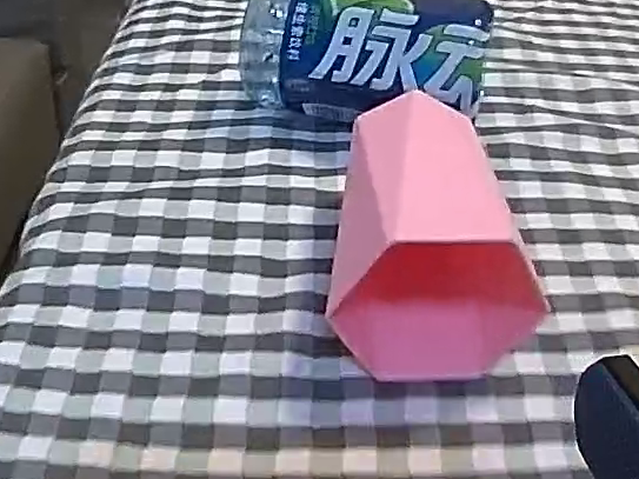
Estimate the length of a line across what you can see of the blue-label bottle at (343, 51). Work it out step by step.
True size ~ 10.9 cm
Edges: (242, 33), (484, 76)
Size in pixels = sqrt((484 - 242)**2 + (76 - 33)**2) = 246 px
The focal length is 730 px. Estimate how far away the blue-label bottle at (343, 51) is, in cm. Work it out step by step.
Distance = focal length * true size / size in pixels = 730 * 10.9 / 246 = 32.3 cm
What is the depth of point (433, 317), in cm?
21.2
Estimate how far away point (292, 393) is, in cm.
22.6
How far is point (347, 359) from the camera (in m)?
0.24
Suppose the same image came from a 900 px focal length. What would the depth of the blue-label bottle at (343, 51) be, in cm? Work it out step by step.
Distance = focal length * true size / size in pixels = 900 * 10.9 / 246 = 39.9 cm
